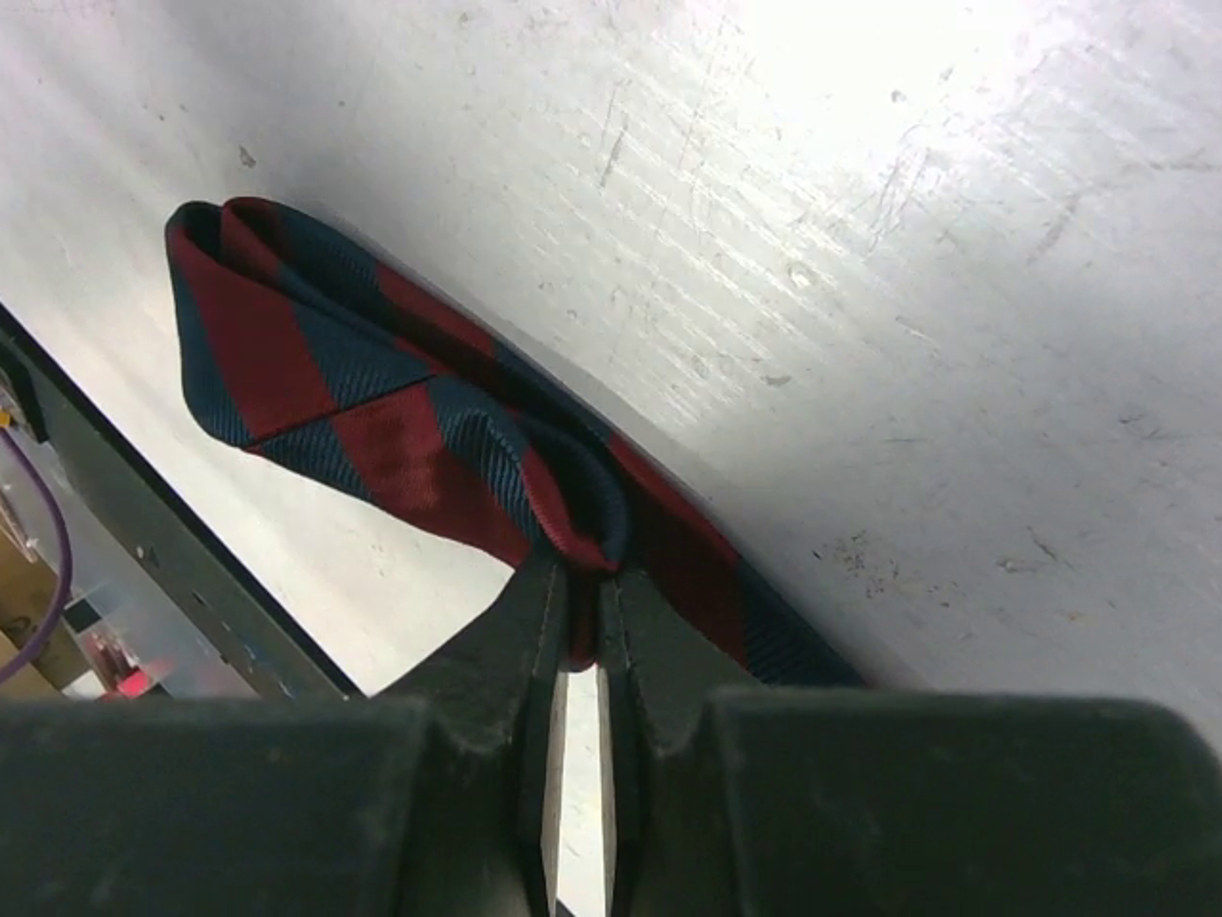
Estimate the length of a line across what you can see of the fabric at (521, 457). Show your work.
Real size ≈ 11.8 cm
Edges: (172, 282), (761, 577)
Size in the image = √((761 - 172)² + (577 - 282)²) = 659 px
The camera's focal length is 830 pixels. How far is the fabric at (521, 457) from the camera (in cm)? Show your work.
Distance = focal length × real size / size in the image = 830 × 11.8 / 659 = 14.9 cm
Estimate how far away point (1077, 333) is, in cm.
8.2
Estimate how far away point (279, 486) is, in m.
0.261
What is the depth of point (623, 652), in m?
0.094
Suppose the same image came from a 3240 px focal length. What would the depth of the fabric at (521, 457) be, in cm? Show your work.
Distance = focal length × real size / size in the image = 3240 × 11.8 / 659 = 58.0 cm
